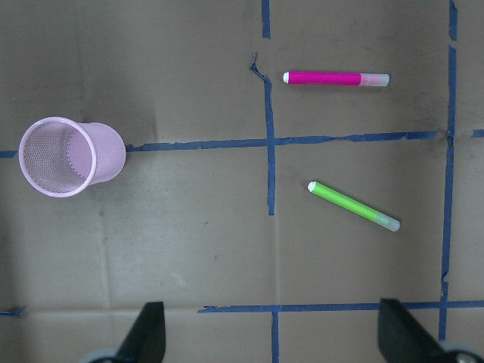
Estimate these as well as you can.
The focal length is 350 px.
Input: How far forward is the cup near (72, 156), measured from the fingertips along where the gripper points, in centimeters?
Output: 32.8 centimeters
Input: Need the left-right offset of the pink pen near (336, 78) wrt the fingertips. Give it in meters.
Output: 0.107 meters to the right
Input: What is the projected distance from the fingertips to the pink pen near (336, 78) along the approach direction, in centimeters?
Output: 30.4 centimeters
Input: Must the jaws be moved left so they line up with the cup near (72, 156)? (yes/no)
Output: yes
